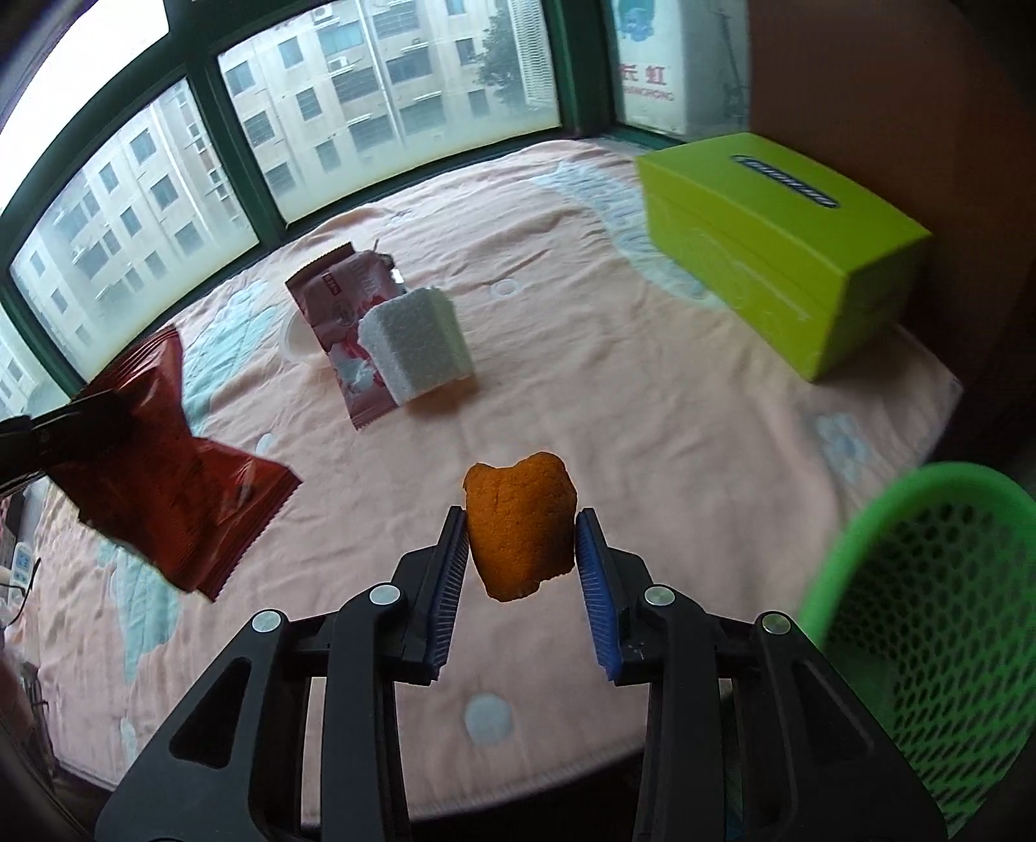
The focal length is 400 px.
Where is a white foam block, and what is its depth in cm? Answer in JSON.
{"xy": [412, 337], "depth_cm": 23.6}
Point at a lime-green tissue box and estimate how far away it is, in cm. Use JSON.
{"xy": [803, 252], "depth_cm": 16.3}
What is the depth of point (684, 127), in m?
0.68
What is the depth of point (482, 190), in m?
0.50
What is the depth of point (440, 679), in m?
0.15
